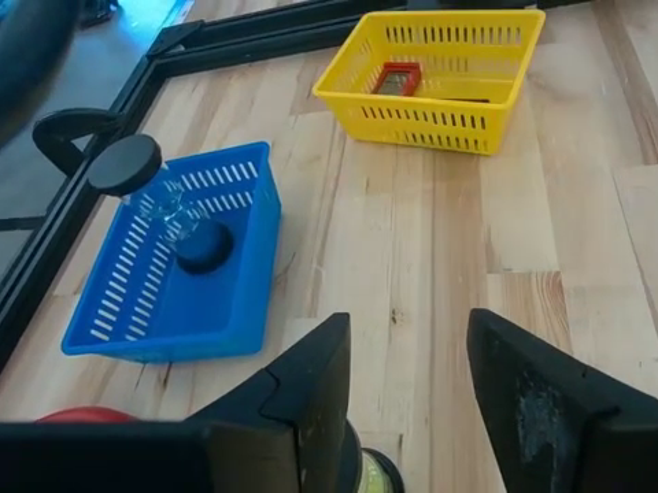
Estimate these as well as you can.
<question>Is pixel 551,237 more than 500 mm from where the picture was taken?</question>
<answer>No.</answer>
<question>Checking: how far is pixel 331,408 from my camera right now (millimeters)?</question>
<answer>Approximately 78 mm.</answer>
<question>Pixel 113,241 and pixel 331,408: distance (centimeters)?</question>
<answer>Approximately 28.2 cm.</answer>
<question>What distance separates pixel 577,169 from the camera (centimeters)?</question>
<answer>Approximately 29.5 cm.</answer>
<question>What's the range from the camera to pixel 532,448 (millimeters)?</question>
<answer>Approximately 70 mm.</answer>
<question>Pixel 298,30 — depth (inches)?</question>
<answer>Approximately 19.4 in.</answer>
